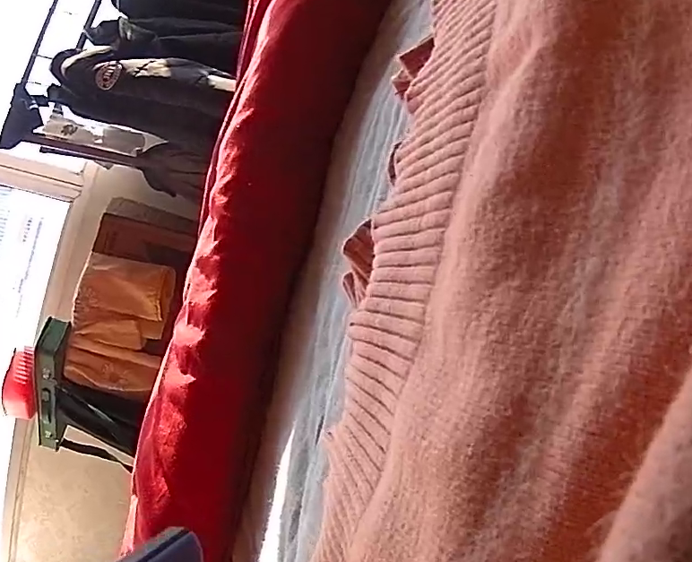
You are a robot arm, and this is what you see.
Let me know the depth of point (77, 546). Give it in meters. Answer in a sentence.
I'd estimate 2.29 meters.
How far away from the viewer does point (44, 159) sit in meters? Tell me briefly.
Close to 2.25 meters.
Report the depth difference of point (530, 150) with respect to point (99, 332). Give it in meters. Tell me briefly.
Roughly -1.52 meters.
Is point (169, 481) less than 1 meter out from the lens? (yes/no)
yes
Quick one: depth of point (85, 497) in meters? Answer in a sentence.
Its depth is about 2.29 meters.
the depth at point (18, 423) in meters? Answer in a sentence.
The camera is 2.22 meters from point (18, 423).
